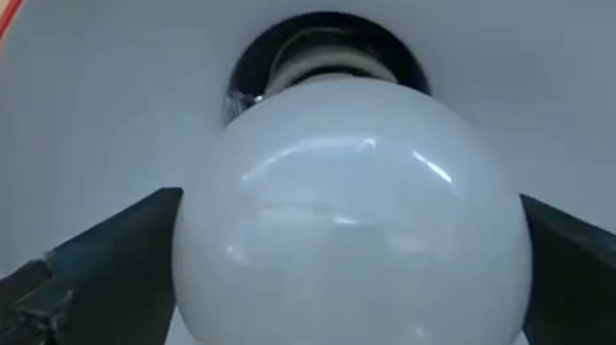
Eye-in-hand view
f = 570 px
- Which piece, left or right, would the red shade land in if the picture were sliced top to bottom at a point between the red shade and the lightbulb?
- right
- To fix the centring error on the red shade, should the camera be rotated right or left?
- right
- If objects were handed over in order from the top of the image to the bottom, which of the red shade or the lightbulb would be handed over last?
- the lightbulb
